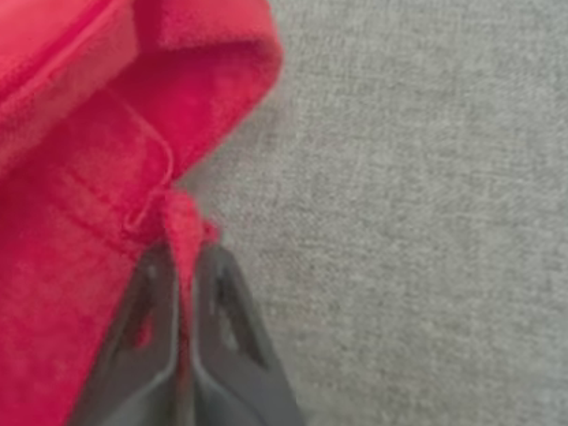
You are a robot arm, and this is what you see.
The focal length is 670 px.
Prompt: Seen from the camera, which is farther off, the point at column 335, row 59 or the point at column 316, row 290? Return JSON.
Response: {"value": "point at column 335, row 59"}

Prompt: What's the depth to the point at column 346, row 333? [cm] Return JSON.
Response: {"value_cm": 8.5}

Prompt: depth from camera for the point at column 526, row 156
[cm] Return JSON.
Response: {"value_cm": 10.3}

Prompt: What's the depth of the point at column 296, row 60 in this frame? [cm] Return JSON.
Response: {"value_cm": 11.2}

